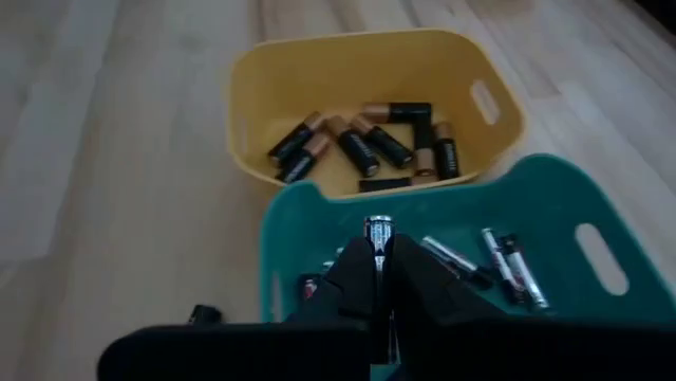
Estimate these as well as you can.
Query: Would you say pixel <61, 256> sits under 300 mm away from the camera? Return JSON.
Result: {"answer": true}
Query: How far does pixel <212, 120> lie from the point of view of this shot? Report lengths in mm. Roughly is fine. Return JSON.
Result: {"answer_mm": 251}
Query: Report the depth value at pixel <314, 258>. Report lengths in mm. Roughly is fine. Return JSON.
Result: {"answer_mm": 188}
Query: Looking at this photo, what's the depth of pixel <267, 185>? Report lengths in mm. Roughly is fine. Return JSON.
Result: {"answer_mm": 161}
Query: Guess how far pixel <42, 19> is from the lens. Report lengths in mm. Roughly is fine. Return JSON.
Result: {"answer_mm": 312}
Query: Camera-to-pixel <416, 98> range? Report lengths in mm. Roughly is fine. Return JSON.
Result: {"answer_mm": 250}
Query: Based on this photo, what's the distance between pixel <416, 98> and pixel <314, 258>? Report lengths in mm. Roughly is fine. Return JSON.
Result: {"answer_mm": 140}
